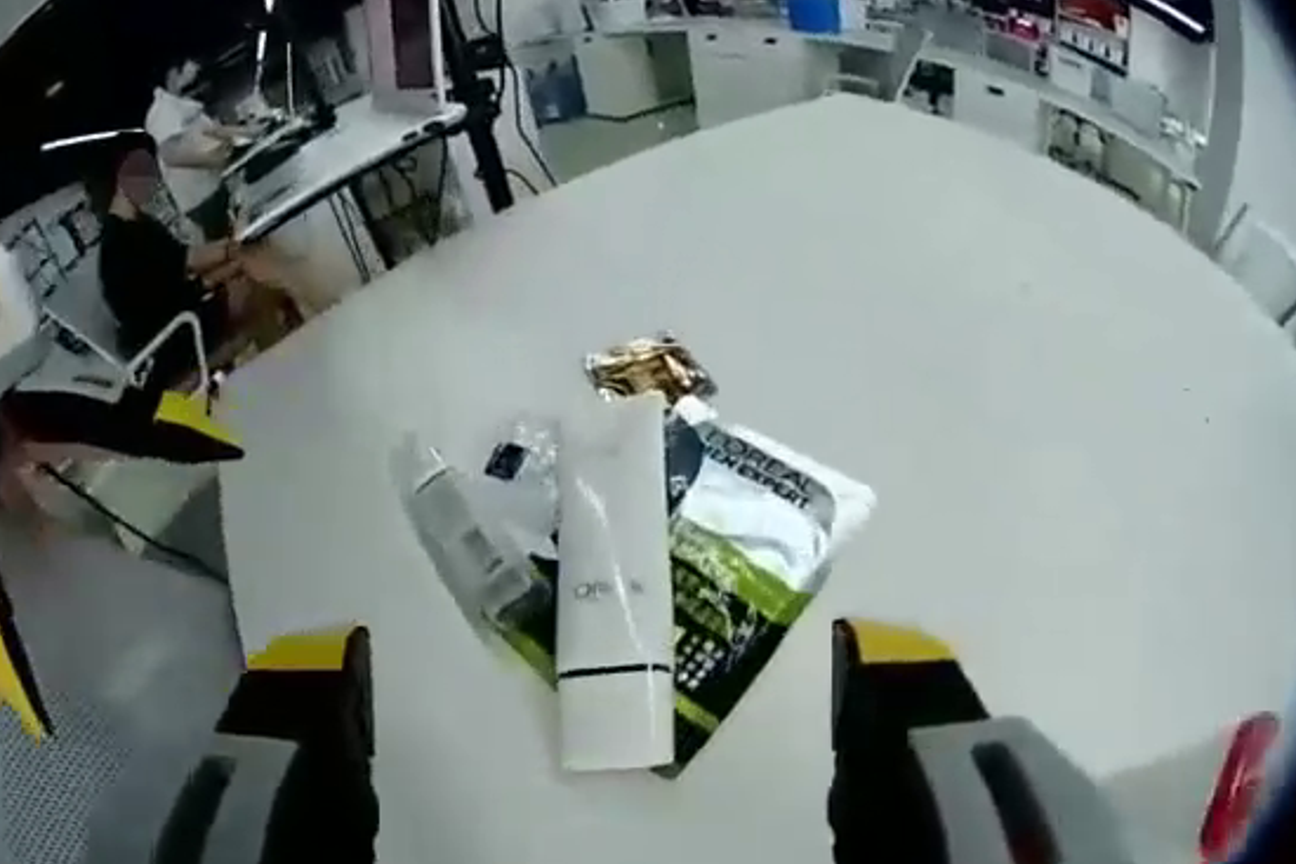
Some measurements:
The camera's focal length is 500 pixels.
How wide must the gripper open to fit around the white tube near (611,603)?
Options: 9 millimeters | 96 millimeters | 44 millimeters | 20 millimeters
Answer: 44 millimeters
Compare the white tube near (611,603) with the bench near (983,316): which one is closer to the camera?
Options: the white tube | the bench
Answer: the white tube
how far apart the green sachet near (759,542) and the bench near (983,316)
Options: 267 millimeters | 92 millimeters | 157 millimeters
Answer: 267 millimeters
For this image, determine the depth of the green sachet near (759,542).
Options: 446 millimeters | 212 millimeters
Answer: 212 millimeters
